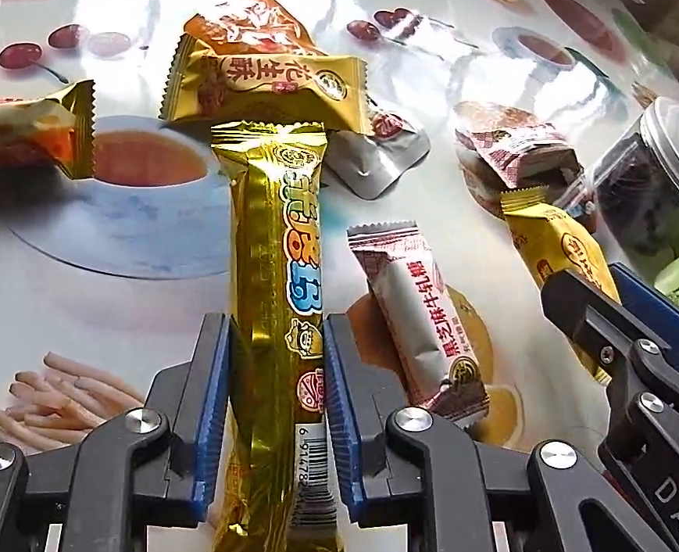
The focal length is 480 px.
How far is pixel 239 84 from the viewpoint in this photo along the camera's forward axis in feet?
0.547

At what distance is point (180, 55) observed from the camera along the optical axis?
6.68 inches

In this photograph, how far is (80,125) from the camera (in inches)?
5.65

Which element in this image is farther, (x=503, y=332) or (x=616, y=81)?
(x=616, y=81)

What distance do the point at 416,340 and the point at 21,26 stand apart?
218mm

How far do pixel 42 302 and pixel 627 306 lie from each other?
8.00 inches

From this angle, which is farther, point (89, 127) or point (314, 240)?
point (89, 127)

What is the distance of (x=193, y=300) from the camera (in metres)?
0.148

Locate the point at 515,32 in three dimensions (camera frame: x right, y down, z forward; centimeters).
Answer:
(13.1, -16.6, 29.5)

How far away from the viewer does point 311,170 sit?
12.9 centimetres

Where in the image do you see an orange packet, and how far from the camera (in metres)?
(251, 26), 0.201 metres

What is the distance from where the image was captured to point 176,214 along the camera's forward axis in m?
0.157

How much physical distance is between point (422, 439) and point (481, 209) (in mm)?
146

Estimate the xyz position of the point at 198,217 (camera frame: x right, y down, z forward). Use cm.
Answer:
(-4.8, -2.0, 16.0)

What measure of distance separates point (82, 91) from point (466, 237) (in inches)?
6.32

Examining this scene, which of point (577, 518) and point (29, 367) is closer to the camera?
point (577, 518)

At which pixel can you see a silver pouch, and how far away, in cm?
[372,159], 19.2 cm

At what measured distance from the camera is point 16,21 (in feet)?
0.544

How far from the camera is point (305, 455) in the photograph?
0.105 m
